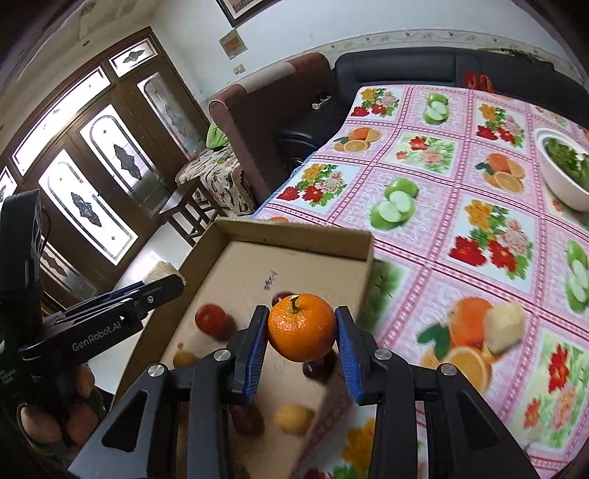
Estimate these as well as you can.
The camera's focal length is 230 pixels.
| further back: the short green stem or pixel column 241, row 197 | pixel column 241, row 197 |
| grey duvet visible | No |
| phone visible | No |
| pixel column 435, row 126 to the pink fruit-print tablecloth at column 442, row 192 straight line (cm) | 16.4 |
| yellowish fruit visible | Yes |
